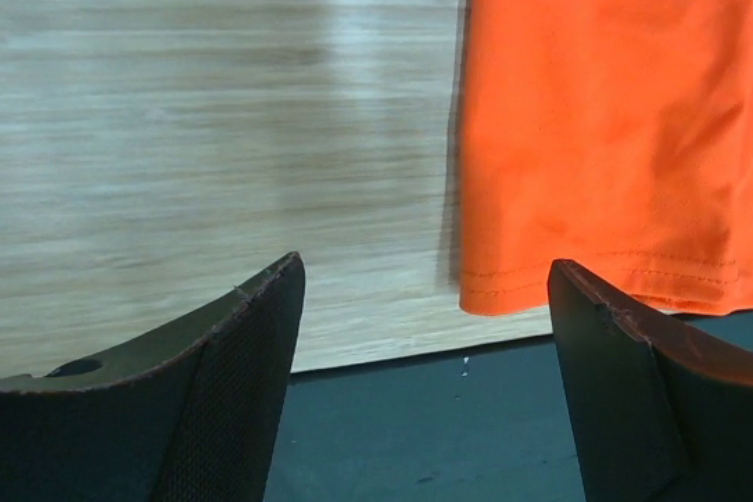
1. Relative to the hand, does the orange cloth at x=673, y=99 fall on the left or right? Tell me briefly.
Right for the orange cloth.
2. How far in front of the end effector tip, along its axis, is the orange cloth? In centimetres, please. Tell me briefly.
About 7.5cm.
